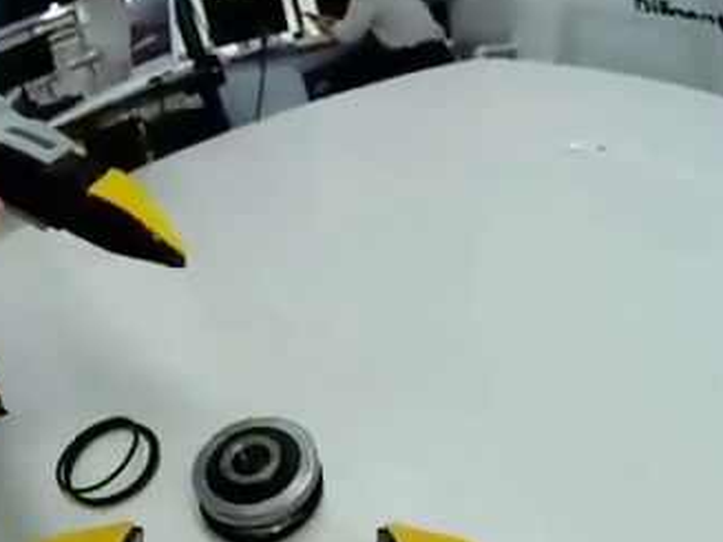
(1) From the camera's point of view, is pixel (149, 441) more than 0.078 m away? (yes/no)
Solution: Yes
(2) Need depth of pixel (266, 450) from the camera.
Solution: 0.14 m, roughly.
(3) Looking at this photo, what's the depth of pixel (582, 399)?
Solution: 0.17 m from the camera.
(4) Along the viewing direction, how far away is pixel (551, 313)?
Solution: About 0.22 m from the camera.
(5) What distance is pixel (191, 392) from the camera at?
Solution: Close to 0.20 m.
(6) Pixel (330, 100) — depth?
Solution: About 0.74 m.
(7) Work out how far pixel (180, 197) is from the camera's viewpoint.
Solution: About 0.43 m from the camera.
(8) Estimate the distance that separates pixel (180, 197) and pixel (330, 100).
Solution: Around 0.40 m, point to point.
